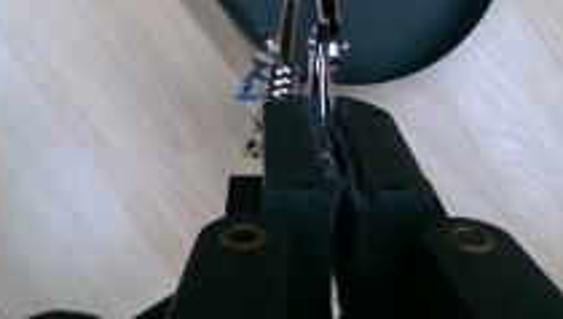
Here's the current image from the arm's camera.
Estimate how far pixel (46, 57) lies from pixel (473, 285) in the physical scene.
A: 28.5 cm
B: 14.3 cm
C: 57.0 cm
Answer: A
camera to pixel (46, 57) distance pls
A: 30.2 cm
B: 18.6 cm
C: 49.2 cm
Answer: A
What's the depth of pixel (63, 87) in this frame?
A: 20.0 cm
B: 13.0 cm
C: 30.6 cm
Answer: C
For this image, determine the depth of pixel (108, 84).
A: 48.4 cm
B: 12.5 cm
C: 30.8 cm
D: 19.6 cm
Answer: C
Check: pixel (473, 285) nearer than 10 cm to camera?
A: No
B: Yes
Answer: B
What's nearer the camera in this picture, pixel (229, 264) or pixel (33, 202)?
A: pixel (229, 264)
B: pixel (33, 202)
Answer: A
